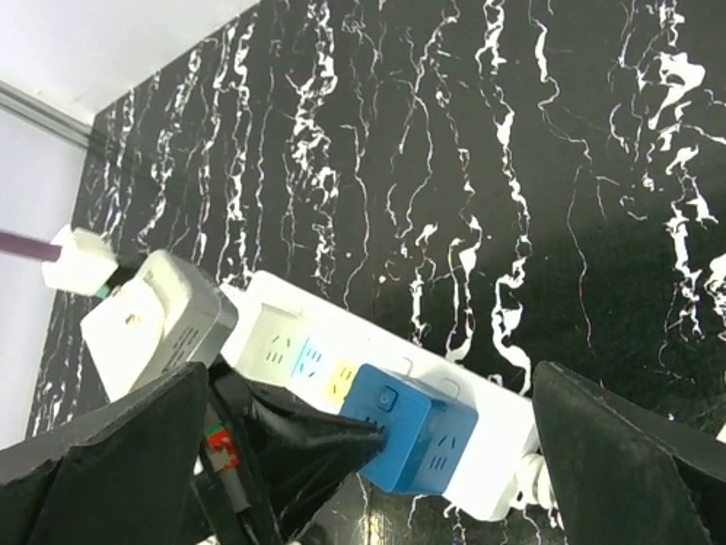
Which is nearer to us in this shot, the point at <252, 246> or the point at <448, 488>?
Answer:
the point at <448, 488>
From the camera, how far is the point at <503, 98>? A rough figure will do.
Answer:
approximately 47 cm
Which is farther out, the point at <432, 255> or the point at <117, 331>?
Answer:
the point at <432, 255>
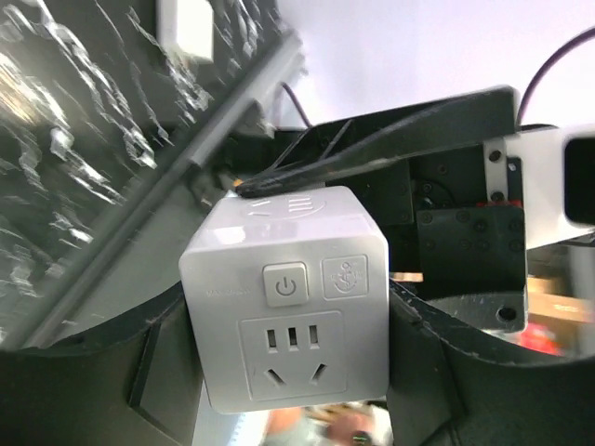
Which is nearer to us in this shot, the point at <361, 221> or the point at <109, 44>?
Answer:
the point at <361, 221>
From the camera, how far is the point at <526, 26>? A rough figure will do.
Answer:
approximately 54 cm
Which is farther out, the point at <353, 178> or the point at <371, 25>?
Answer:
the point at <371, 25>
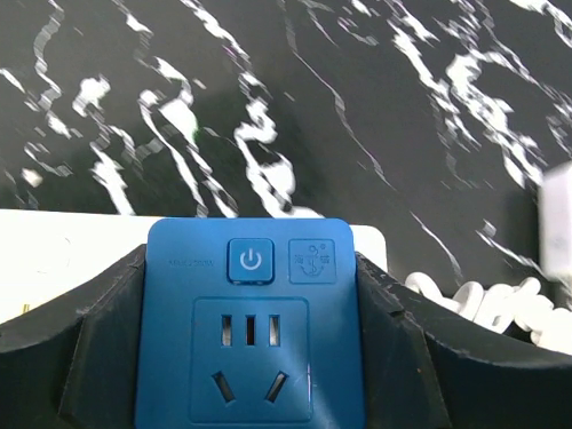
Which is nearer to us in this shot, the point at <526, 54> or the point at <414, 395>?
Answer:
the point at <414, 395>
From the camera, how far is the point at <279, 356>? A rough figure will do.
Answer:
approximately 12 cm
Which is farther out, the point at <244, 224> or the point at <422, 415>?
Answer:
the point at <244, 224>
